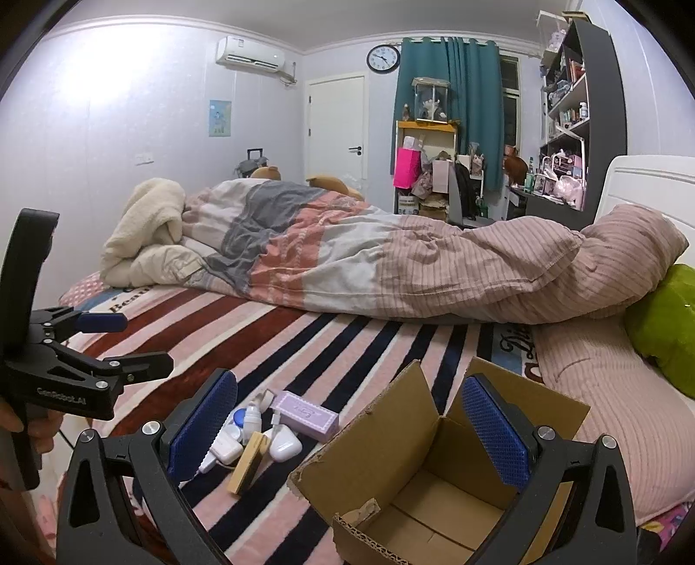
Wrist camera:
Q: What's the camera's distance to the spot at (379, 322)? (Unit: m)
A: 0.575
Q: Estimate the distance that separates the cardboard box @ (434, 500) and the spot at (536, 411). (Unit: m)
A: 0.158
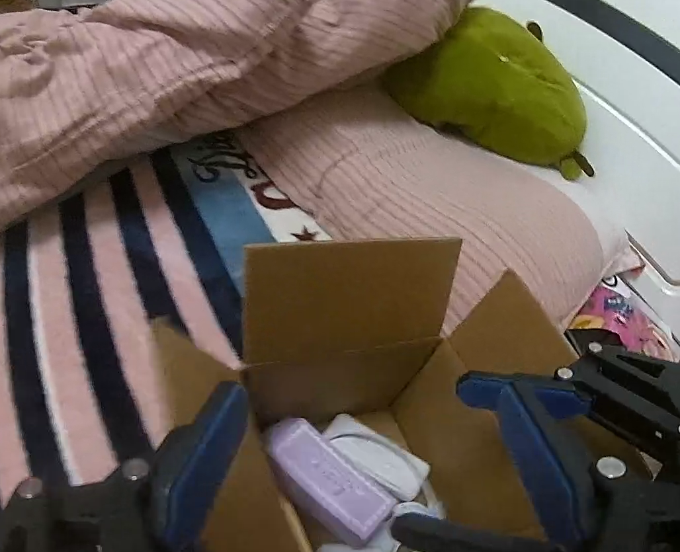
Q: What's the camera's distance to the purple case @ (329, 479)? (Unit: m)
A: 0.230
Q: Estimate the distance that separates the rumpled pink duvet @ (144, 63) and the green plush cushion @ (495, 96). (Unit: m)
A: 0.444
